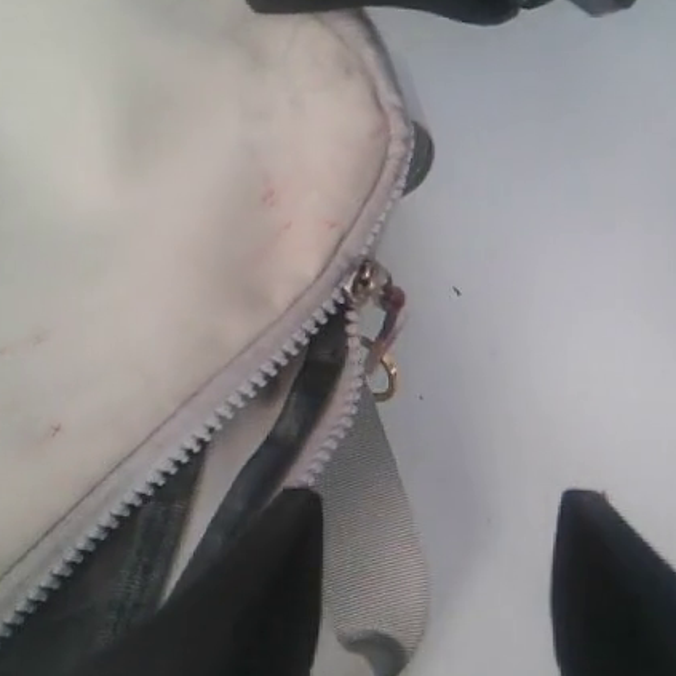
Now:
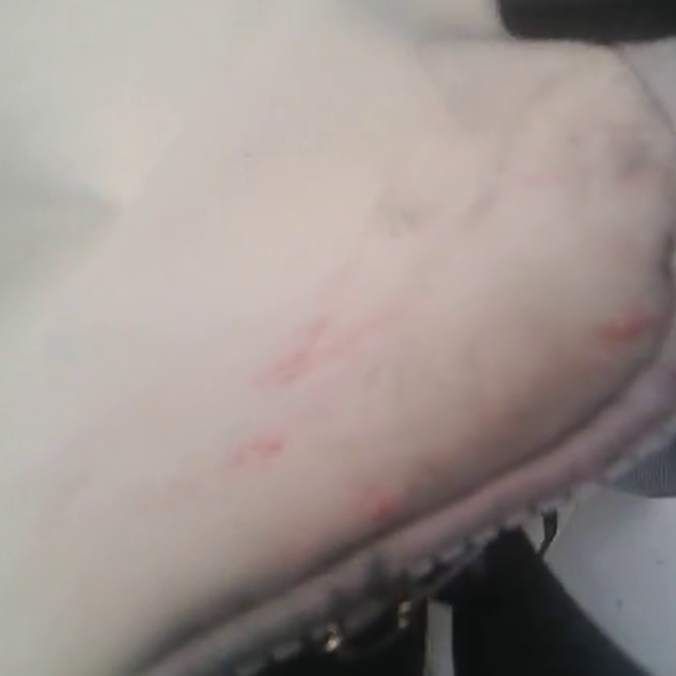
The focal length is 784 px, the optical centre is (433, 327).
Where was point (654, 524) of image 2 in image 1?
[390, 240]
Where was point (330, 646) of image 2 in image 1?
on the gripper
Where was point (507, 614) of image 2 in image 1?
on the gripper
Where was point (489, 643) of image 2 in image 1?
on the gripper
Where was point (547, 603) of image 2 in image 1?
on the gripper
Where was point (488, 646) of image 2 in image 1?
on the gripper
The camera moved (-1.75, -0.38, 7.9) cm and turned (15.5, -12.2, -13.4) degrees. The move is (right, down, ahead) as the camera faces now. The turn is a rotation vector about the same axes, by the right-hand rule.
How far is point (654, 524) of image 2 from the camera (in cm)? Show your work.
In image 1: (390, 240)
Lens distortion: small
With the camera's turn undone = (390, 240) rotated by (-15.5, 12.2, 13.4) degrees = (554, 465)
Shift in x = 554 − 654 = -100 px
Pixels from centre = 554 − 433 = 121 px
Depth = (focal length × move right − pixels from centre × move ahead) ÷ shift = (784 × (-1.75) − 121 × 7.9) ÷ (-100) = (-1372 − 955.9) ÷ (-100) = -2327.9 ÷ (-100) = 23.3 cm
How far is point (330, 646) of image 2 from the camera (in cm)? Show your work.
In image 1: it moves with the camera, so can't triangulate
Estimated depth ≈ 7.5 cm
